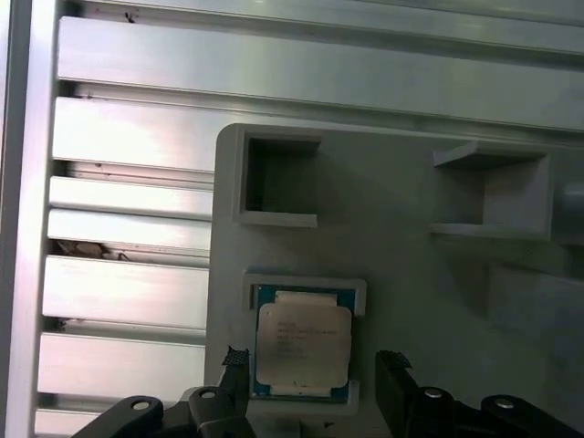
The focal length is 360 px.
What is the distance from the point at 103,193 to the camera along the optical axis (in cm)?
18.2

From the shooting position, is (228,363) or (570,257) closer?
(228,363)

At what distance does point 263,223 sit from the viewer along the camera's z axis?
0.456 ft

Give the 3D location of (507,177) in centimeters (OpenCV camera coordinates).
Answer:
(9.8, -2.1, 16.1)

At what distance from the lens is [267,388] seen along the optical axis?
6.61 inches

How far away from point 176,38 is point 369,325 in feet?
0.57

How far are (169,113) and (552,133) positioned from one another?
19.8 cm

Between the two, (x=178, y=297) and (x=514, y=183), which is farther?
(x=178, y=297)

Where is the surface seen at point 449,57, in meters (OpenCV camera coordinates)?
(0.082, -0.086, 0.184)

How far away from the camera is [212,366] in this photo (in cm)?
17.9

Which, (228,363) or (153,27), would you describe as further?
(153,27)

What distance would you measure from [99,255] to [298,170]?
0.11 m

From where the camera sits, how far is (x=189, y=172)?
0.18m

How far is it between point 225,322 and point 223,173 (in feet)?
0.24

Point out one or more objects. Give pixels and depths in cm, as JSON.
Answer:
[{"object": "cpu", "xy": [302, 348], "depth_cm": 16.5}, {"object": "grey holder block", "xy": [402, 229], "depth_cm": 17.9}]

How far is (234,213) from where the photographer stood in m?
0.14

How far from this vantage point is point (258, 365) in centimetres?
16.5

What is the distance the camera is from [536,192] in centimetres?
14.5
